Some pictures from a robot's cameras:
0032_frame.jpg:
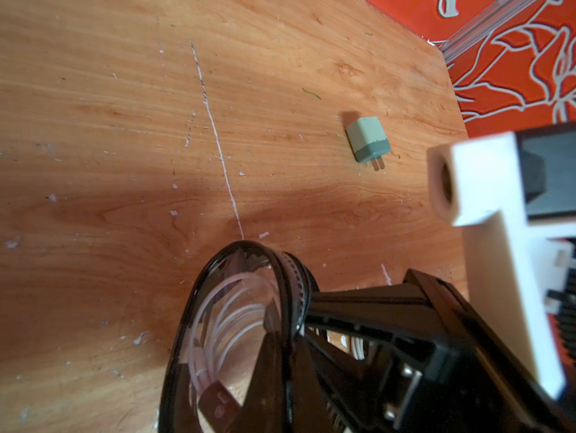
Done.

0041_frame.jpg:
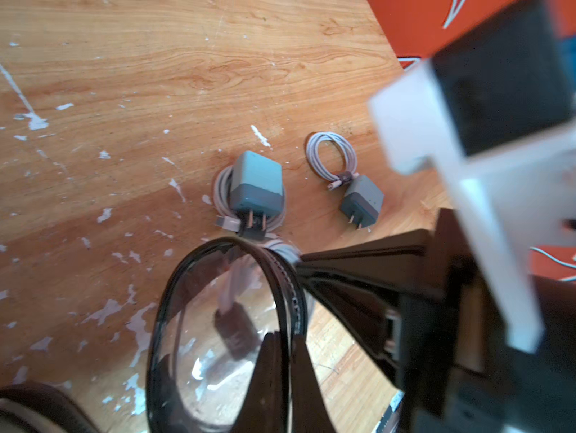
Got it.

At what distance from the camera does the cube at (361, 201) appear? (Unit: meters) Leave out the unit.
0.271
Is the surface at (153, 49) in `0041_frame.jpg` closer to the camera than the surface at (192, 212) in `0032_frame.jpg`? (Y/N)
N.
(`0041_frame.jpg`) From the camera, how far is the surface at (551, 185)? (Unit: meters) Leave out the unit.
0.066
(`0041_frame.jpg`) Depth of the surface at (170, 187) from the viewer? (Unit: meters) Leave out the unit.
0.202
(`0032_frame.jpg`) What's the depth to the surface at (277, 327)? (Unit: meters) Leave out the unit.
0.092
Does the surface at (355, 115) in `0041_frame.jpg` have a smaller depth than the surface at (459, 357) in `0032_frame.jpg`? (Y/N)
N.
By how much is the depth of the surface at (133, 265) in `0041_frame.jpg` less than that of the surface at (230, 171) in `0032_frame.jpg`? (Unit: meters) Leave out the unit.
0.027
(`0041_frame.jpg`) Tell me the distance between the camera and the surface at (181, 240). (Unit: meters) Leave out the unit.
0.195
